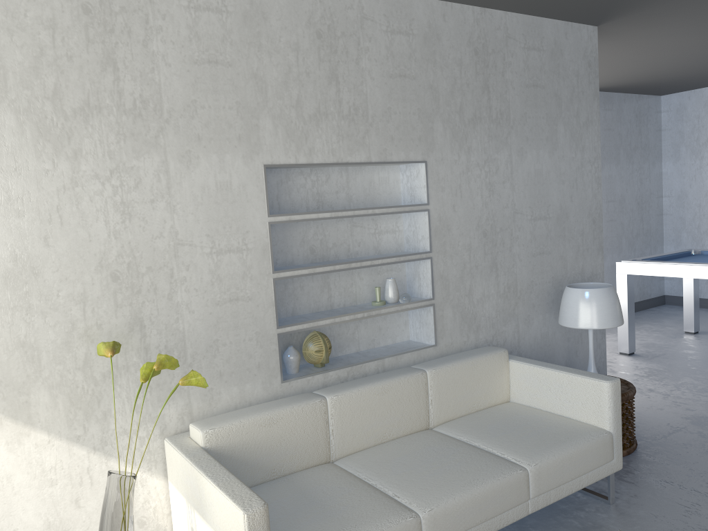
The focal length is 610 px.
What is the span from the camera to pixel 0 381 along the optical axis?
7.12ft

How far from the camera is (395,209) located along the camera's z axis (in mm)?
3101

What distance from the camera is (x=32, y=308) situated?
2.21 meters

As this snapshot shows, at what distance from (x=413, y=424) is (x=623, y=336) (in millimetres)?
3189

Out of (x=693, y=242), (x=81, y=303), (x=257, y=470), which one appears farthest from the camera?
(x=693, y=242)

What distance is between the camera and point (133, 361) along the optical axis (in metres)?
2.42

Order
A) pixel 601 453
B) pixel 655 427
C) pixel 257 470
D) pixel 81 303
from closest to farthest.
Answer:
pixel 81 303, pixel 257 470, pixel 601 453, pixel 655 427

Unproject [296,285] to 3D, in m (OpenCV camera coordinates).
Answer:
(-0.29, 0.10, 3.05)

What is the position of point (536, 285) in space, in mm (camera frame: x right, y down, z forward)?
(1111, 120, 3725)

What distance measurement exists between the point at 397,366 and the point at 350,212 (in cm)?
84

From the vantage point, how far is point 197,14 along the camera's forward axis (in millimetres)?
2499

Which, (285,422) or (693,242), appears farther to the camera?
(693,242)

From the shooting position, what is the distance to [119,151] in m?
2.36

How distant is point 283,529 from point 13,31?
77.5 inches

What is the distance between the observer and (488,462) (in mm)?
2528

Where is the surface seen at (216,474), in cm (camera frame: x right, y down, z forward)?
(-47, 71, 209)

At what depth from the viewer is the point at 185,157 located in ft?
8.19

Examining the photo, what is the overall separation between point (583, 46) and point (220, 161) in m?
2.57

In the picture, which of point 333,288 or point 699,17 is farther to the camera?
point 699,17

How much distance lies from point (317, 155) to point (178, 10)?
0.83 metres

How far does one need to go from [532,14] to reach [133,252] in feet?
8.63

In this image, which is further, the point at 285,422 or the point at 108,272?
the point at 285,422

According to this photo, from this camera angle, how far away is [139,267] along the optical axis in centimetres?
242
